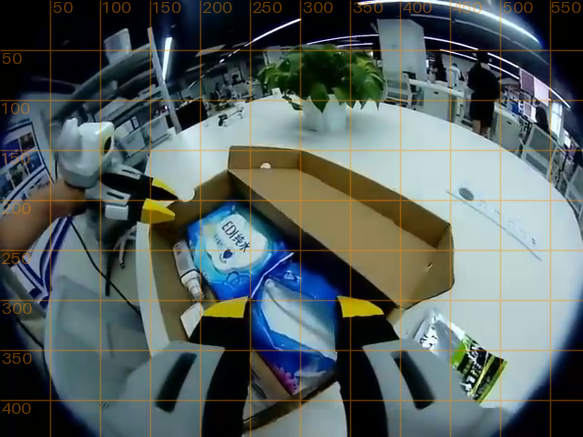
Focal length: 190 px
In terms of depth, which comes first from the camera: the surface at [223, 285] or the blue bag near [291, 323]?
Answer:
The blue bag near [291, 323].
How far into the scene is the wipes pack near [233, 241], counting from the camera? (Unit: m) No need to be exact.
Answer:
0.24 m.
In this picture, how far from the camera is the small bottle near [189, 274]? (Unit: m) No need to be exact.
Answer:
0.23 m.
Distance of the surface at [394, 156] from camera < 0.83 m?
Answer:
Yep.
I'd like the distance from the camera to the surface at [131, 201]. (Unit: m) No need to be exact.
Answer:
0.17 m.
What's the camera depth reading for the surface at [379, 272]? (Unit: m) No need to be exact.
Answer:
0.13 m.
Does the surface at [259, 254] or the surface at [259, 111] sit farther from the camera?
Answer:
The surface at [259, 111].
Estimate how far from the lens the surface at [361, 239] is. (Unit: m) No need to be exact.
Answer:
0.18 m.
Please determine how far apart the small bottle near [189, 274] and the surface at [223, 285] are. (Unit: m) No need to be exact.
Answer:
0.07 m.
